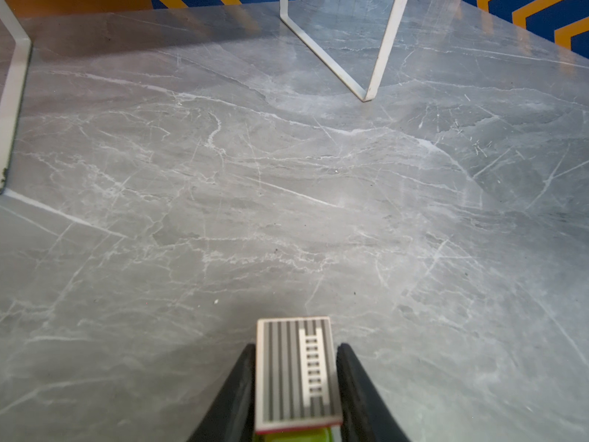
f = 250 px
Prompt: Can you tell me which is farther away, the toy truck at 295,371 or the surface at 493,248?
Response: the surface at 493,248

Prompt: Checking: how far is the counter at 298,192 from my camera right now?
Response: 168mm

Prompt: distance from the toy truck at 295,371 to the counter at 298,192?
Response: 109mm

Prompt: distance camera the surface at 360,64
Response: 278mm

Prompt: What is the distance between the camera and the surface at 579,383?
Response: 117mm

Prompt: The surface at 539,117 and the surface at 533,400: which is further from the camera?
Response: the surface at 539,117

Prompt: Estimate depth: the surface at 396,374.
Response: 114mm

